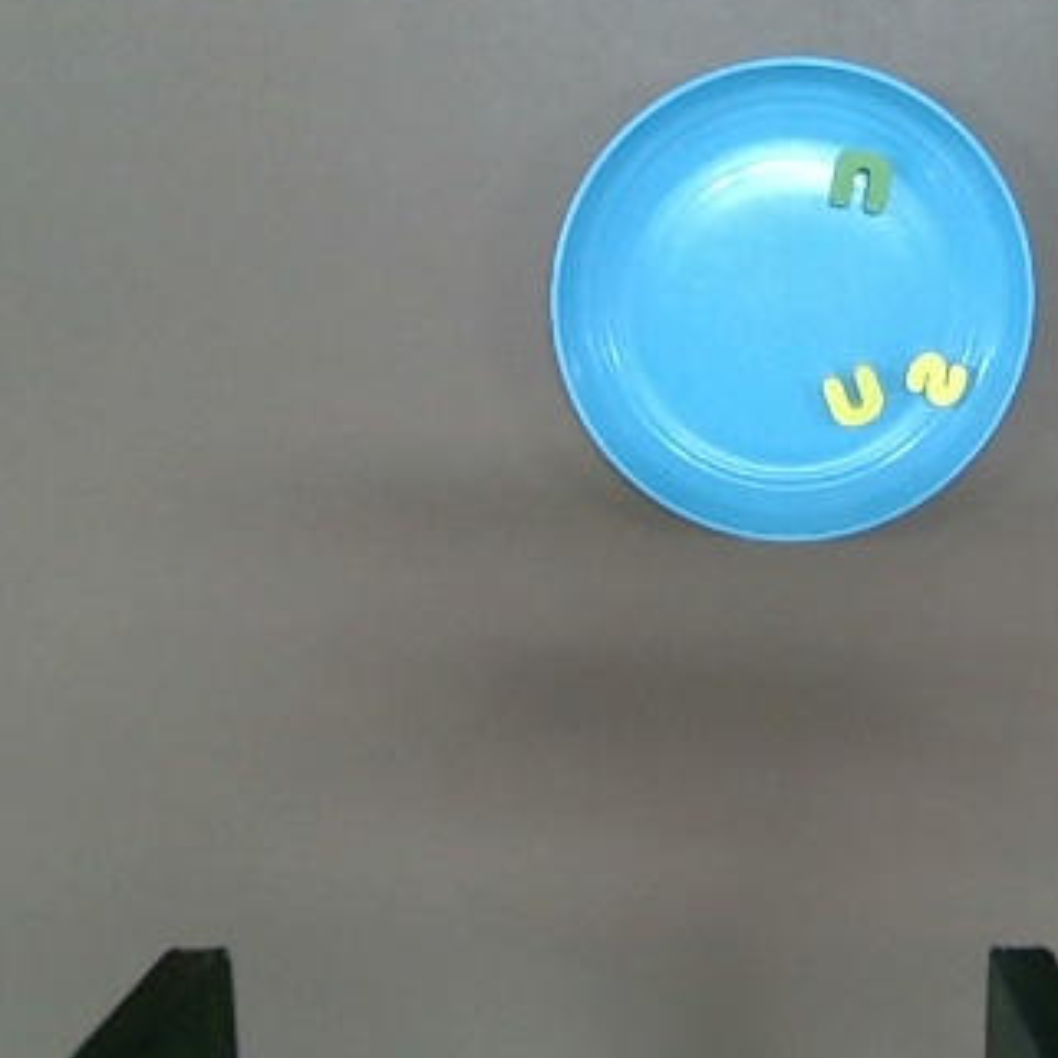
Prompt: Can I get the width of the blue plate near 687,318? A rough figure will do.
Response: My estimate is 20cm.

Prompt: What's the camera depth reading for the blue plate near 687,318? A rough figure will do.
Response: About 54cm.

